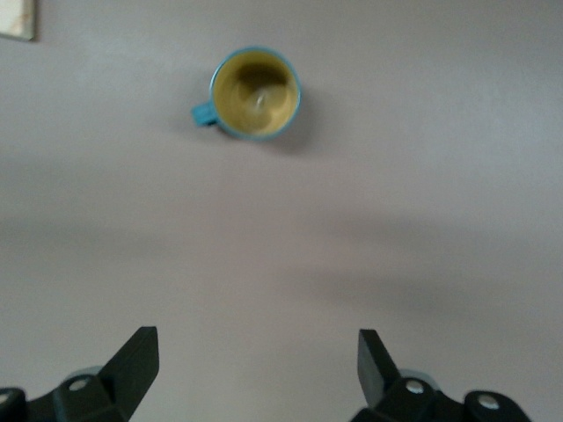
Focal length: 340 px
Input: to reach the handle the gripper should move how much each direction in its frame
Output: Left: 6.5 centimetres; up: 13.6 centimetres; forward: 18.7 centimetres
Input: How should the jaws travel relative to themselves to get to the cup?
Output: Left: 2.0 centimetres; up: 17.8 centimetres; forward: 25.7 centimetres
